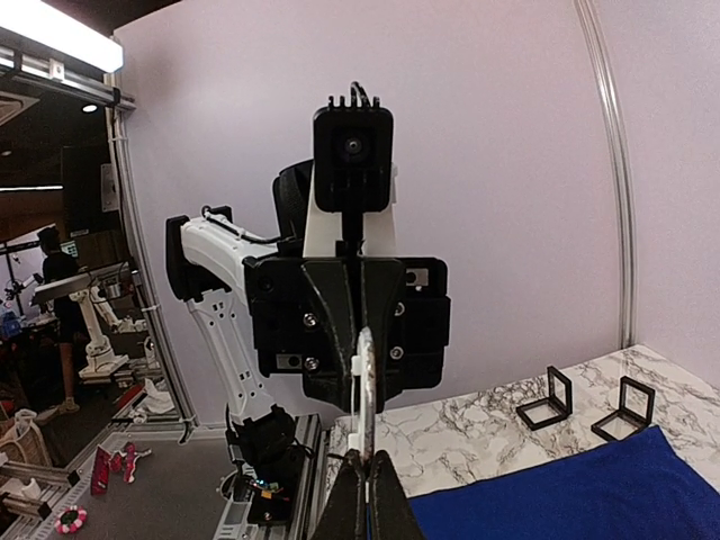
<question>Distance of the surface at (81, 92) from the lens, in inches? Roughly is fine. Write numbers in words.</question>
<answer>Nineteen inches.</answer>
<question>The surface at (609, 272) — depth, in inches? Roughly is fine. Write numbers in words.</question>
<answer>Twenty-nine inches.</answer>
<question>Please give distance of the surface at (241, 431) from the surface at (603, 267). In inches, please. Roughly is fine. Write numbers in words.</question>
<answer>Thirty-one inches.</answer>
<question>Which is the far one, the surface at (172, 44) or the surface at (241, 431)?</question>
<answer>The surface at (172, 44).</answer>
